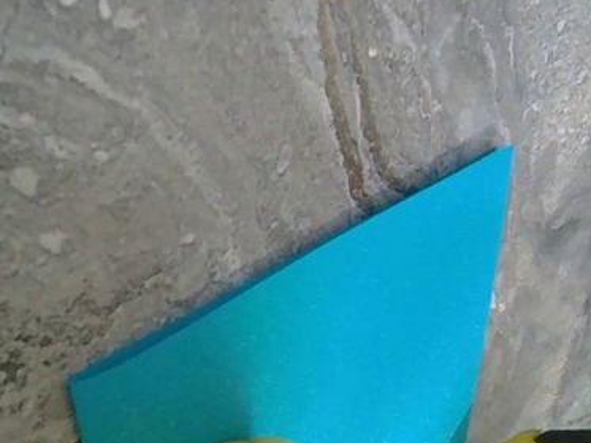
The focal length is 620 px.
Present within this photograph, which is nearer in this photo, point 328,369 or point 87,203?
point 87,203

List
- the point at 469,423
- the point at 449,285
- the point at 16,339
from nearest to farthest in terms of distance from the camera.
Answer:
the point at 16,339 → the point at 449,285 → the point at 469,423

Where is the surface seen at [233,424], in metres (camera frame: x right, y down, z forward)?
(-0.009, 0.029, 0.086)

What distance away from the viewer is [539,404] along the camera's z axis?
0.21 meters

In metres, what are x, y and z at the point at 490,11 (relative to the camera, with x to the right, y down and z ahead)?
(0.034, -0.037, 0.114)

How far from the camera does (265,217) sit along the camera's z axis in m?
0.08

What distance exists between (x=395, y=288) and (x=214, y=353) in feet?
0.14

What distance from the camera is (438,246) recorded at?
0.12 metres

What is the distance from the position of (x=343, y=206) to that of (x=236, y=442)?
3.8 cm

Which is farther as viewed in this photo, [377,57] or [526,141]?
[526,141]

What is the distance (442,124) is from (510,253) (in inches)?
2.17

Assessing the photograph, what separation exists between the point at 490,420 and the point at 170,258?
136mm

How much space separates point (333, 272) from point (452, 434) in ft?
0.26

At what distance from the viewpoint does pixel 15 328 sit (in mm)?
58

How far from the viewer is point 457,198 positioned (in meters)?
0.12

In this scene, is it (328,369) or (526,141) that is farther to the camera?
(526,141)

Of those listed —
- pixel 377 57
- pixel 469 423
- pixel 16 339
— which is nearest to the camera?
pixel 16 339

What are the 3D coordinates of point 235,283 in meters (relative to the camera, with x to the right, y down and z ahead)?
(-0.008, 0.008, 0.081)

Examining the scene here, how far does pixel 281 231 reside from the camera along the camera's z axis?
85mm

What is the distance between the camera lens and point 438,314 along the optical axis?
12.8 centimetres

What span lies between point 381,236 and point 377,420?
4.0 centimetres

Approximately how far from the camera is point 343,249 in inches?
3.78

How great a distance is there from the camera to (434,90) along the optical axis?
107 mm
